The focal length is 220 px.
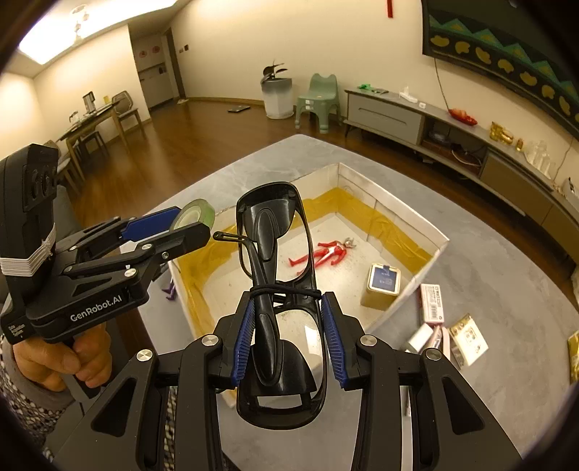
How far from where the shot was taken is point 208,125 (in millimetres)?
2339

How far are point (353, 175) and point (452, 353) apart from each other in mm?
330

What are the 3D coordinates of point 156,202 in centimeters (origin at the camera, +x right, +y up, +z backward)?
(-93.9, 26.4, -140.3)

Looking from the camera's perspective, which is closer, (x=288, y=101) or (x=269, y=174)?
(x=269, y=174)

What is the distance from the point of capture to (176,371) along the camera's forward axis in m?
0.061

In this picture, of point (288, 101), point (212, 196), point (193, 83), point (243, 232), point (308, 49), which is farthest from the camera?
point (193, 83)

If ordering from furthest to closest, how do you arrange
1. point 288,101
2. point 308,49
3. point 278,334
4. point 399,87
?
point 288,101, point 308,49, point 399,87, point 278,334

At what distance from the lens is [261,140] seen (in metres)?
1.824

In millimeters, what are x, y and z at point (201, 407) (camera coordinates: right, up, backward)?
(-24, -47, -45)

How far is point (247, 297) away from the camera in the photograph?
0.106 metres

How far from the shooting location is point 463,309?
0.914 feet

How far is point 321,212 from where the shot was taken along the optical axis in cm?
41.3

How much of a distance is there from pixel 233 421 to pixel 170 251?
24.8 cm

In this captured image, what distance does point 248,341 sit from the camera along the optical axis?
0.090 metres

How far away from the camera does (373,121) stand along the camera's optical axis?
1.407 meters

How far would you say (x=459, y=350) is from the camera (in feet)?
0.722

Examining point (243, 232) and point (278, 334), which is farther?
point (243, 232)

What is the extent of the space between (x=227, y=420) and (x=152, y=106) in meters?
5.684

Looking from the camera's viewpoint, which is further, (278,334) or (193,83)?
(193,83)

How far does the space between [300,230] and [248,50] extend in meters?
2.966

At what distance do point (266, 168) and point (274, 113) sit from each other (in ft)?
6.356

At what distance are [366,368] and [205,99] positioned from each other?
470.1cm

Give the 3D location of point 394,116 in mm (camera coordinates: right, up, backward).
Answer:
(748, 847, -1253)
